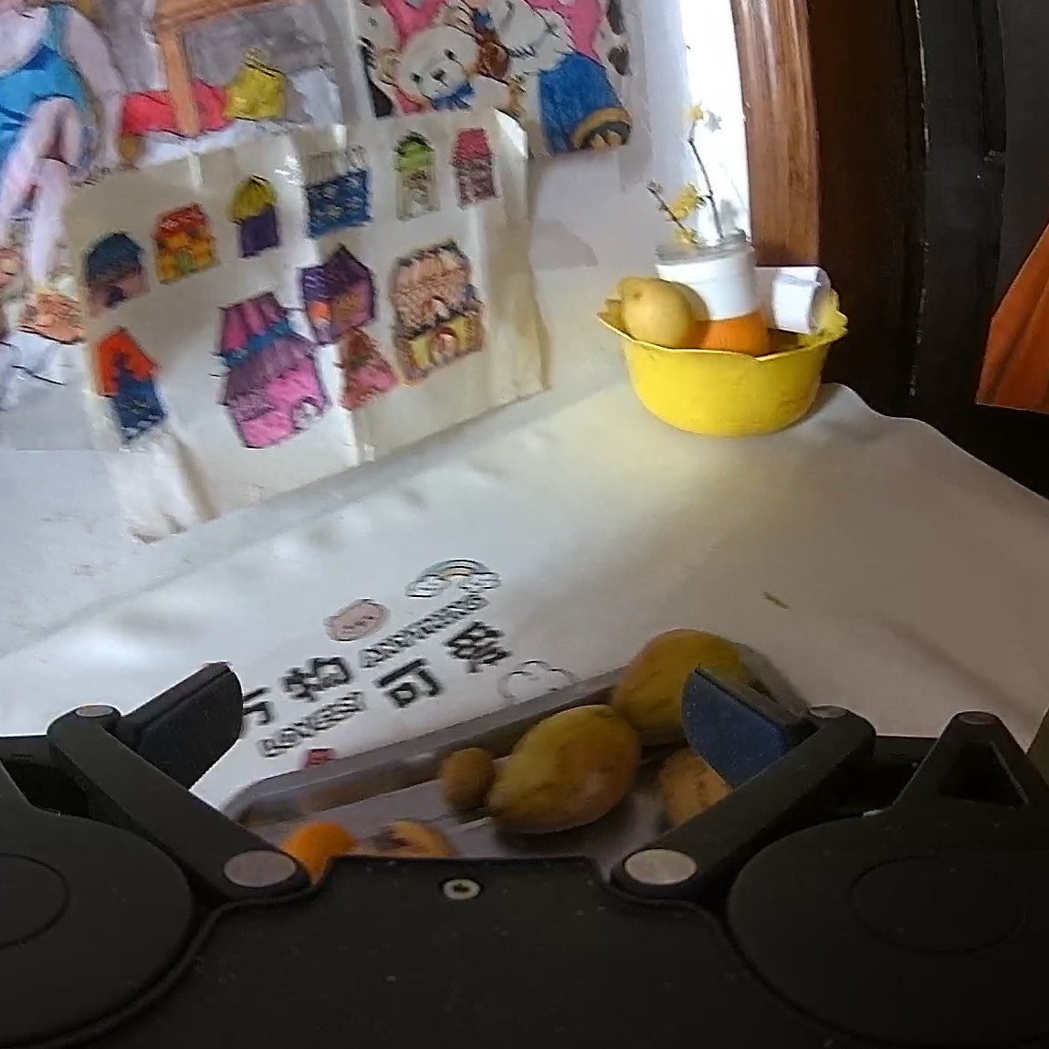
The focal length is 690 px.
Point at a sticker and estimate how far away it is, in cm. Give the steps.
Position in the image: (273, 395)
Endpoints: (226, 380), (315, 359)
Span in pixels = √((315 − 226)² + (380 − 359)²) = 91 px
Physical span ≈ 6.8 cm
Depth = focal length × physical span ÷ span in pixels = 690 × 6.8 ÷ 91 = 51.6 cm
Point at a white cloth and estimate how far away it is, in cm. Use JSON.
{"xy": [902, 585], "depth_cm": 37.6}
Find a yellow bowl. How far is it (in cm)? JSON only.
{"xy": [699, 391], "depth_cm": 50.2}
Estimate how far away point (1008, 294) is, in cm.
59.1
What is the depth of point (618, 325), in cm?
53.6
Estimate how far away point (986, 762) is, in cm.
6.6
